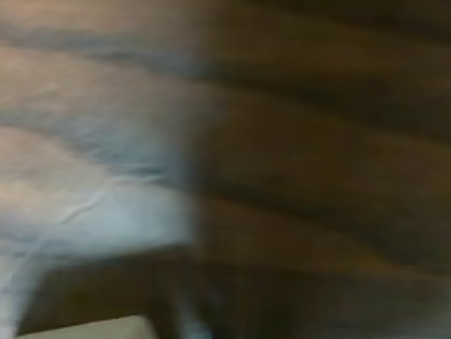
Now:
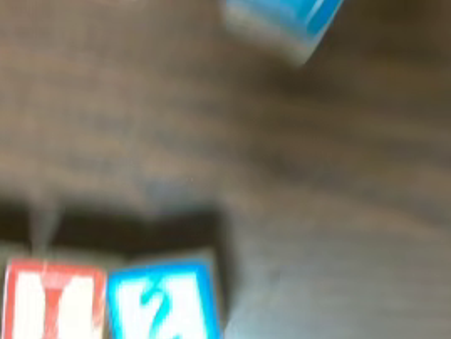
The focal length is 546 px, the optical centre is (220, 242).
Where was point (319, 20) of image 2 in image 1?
out of view
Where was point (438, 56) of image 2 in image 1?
out of view
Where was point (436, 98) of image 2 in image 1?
out of view
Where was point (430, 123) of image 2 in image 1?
[399, 32]
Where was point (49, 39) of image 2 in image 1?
out of view
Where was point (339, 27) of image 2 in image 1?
out of view
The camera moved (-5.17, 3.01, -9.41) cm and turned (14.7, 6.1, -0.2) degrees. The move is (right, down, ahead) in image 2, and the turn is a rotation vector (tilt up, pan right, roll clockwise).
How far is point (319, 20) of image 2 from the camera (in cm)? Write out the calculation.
In image 1: out of view, so can't triangulate
Depth ~ 14.7 cm
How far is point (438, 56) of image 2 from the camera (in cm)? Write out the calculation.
In image 1: out of view, so can't triangulate
Depth ~ 17.5 cm
